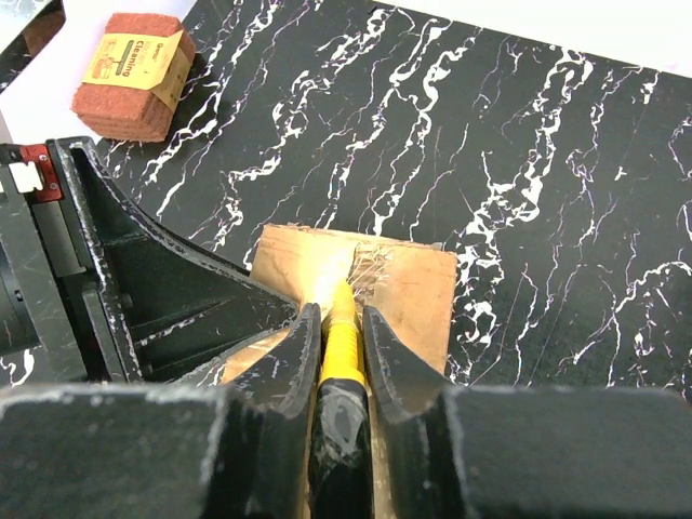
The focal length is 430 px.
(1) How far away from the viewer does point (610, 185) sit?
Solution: 417 millimeters.
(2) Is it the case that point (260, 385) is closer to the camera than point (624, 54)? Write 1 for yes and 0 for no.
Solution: 1
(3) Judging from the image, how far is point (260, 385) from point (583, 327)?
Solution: 381 millimeters.
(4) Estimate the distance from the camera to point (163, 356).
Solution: 179 millimeters.
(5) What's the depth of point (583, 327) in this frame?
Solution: 383 millimeters.
